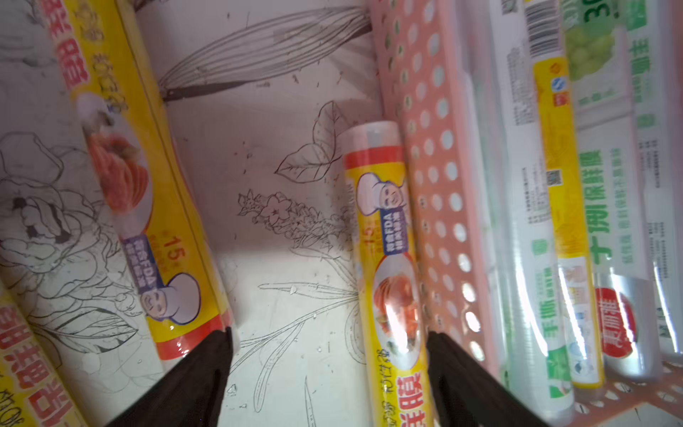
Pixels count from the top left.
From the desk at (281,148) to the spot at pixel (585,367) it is 27.0 centimeters.
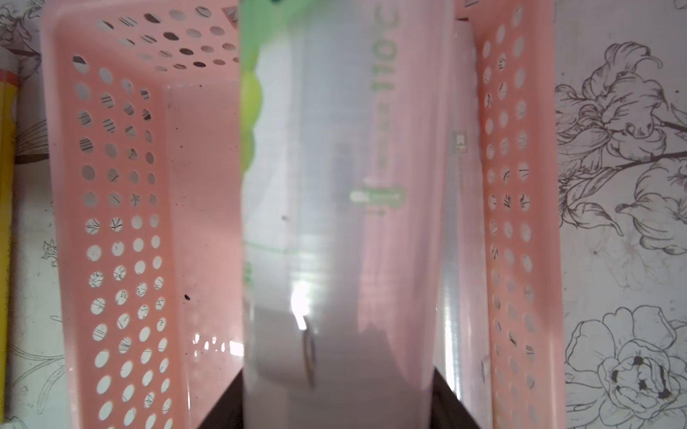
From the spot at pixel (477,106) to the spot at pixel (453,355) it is 14.4 centimeters.
